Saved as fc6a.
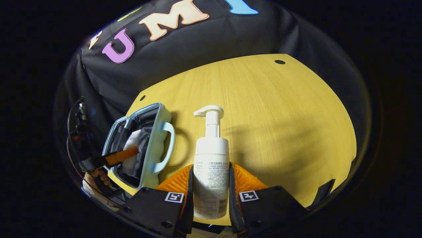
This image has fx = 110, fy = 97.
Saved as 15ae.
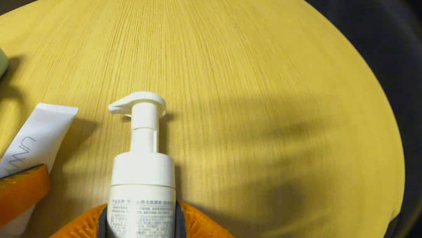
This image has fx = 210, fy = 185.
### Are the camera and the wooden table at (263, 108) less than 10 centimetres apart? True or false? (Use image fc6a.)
False.

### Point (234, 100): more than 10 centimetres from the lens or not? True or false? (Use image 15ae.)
True.

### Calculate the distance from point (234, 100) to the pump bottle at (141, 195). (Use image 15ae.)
15.0 centimetres.

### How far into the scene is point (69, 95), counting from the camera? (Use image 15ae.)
19.7 centimetres.

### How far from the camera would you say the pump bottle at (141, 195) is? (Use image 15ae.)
10.9 centimetres.

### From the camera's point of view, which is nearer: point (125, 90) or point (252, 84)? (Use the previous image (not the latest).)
Point (252, 84).

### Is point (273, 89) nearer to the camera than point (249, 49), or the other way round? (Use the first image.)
Point (273, 89).

